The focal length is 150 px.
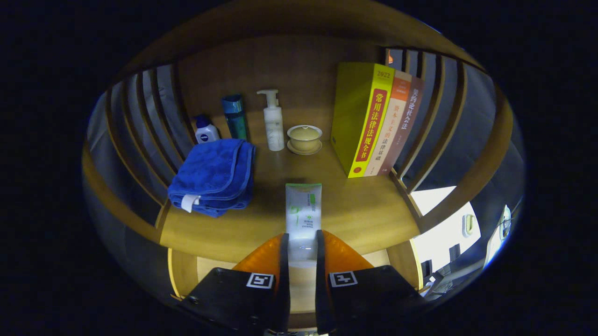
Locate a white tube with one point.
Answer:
(303, 212)

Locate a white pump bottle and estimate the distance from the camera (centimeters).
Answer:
[273, 122], 34.3 centimeters

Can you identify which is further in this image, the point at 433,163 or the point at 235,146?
the point at 235,146

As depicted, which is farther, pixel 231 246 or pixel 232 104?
pixel 232 104

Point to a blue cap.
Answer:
(201, 120)

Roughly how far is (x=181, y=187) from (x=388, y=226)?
16.08 inches

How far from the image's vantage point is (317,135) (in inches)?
13.96

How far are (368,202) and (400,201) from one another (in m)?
0.08

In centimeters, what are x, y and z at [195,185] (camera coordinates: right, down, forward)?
(-20.3, 2.3, 23.7)

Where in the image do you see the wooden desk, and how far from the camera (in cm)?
(364, 214), 26.2 cm

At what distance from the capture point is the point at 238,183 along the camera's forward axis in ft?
0.86

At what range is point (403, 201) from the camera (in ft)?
0.91

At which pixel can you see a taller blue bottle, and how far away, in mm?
(235,117), 319 mm

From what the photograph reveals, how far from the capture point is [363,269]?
63 millimetres

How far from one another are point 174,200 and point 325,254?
0.958ft

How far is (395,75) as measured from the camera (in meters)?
0.15

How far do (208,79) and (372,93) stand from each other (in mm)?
369

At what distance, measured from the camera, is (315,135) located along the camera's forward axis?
35.2cm

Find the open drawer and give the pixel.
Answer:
(184, 275)

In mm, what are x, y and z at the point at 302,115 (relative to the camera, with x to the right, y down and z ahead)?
(1, -178, 380)

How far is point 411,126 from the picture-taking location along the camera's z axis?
232mm

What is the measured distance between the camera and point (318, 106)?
0.36 meters
